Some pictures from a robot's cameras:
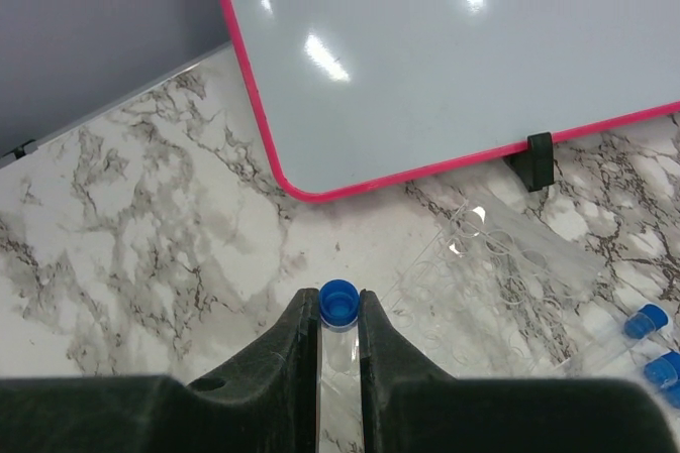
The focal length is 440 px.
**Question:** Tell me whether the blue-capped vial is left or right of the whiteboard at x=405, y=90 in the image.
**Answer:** right

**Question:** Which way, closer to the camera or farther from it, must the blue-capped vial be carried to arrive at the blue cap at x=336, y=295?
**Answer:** closer

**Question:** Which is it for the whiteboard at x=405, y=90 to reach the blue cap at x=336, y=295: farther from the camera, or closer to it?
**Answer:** closer

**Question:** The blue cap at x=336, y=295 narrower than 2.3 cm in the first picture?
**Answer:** Yes

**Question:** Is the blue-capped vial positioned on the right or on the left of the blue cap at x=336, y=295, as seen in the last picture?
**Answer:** right

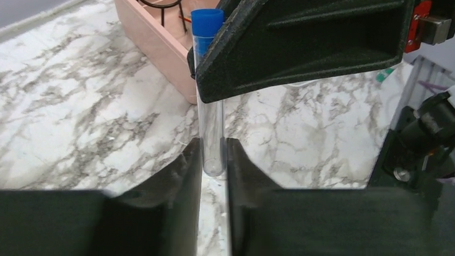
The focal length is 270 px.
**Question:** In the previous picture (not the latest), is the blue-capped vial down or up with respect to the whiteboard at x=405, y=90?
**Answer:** down

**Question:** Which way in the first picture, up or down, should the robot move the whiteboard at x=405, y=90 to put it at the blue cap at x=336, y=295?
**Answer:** down

